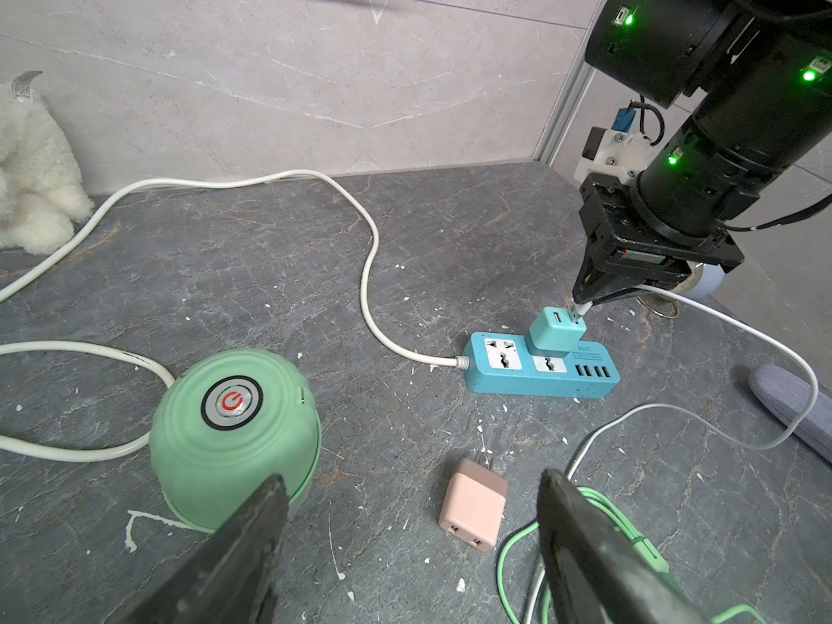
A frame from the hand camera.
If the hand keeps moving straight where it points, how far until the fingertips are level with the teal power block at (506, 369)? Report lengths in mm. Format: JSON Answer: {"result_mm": 213}
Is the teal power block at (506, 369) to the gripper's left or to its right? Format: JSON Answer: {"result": "right"}
